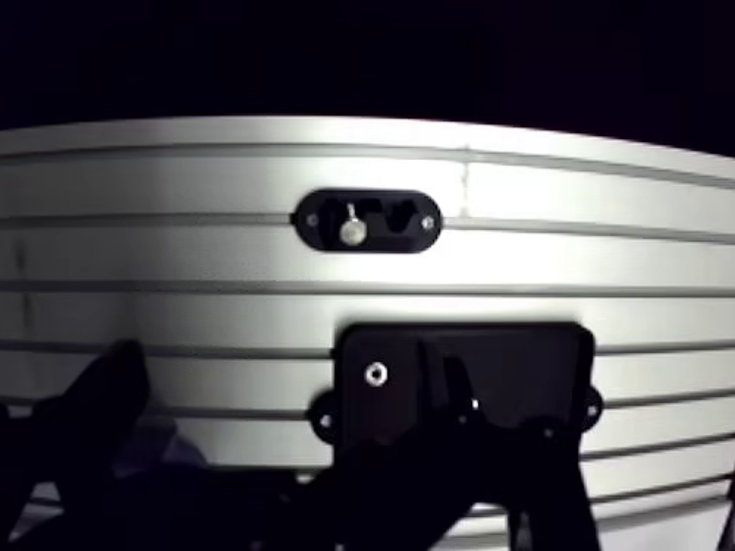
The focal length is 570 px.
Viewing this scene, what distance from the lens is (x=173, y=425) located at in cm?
41.7

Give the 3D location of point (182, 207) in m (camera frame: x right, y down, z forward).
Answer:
(-0.134, -0.050, 0.393)

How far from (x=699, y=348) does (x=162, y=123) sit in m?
0.497

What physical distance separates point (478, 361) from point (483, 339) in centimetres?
1.9

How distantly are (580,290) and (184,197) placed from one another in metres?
0.317

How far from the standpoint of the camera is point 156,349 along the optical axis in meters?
0.413

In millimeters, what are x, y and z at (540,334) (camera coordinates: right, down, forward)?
(137, 47, 430)

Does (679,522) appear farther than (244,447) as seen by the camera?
Yes

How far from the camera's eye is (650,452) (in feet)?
1.528

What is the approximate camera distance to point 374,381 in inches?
16.51

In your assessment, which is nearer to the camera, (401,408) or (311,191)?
(311,191)

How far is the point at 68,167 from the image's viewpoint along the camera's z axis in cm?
37.9

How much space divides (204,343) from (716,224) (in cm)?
44.6

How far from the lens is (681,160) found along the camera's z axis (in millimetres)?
420

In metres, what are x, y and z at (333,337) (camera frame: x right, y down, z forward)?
(-0.025, 0.046, 0.419)

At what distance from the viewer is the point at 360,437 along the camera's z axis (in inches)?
16.80

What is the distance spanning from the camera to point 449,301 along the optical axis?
0.422 metres

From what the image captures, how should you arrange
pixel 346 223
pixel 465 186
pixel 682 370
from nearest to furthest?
1. pixel 346 223
2. pixel 465 186
3. pixel 682 370

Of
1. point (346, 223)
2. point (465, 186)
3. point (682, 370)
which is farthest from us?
point (682, 370)

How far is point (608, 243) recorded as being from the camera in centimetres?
42.5

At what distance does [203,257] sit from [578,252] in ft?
0.945

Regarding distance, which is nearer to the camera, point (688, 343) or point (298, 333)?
point (298, 333)

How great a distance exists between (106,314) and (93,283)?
2.6 centimetres
